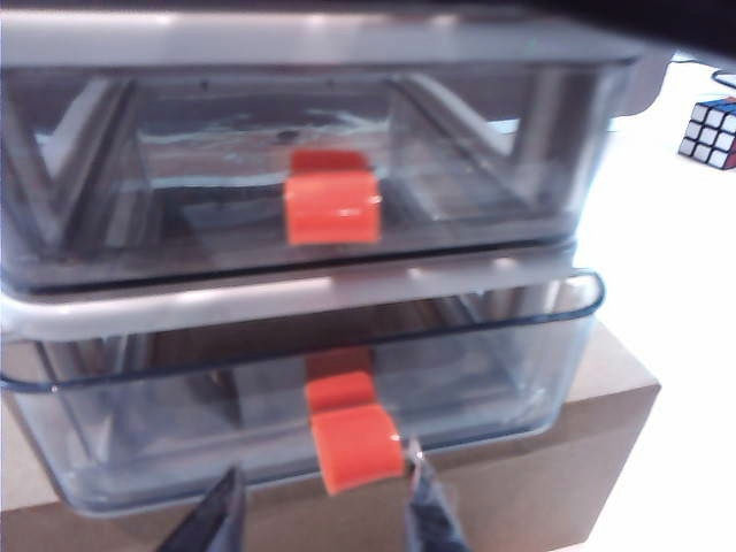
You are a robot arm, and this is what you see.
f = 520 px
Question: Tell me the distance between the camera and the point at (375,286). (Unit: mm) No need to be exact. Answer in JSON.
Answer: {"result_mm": 114}

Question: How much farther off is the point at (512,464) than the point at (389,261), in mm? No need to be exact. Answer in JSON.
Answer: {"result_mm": 54}

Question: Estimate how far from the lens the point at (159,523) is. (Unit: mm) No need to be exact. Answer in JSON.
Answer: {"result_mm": 146}

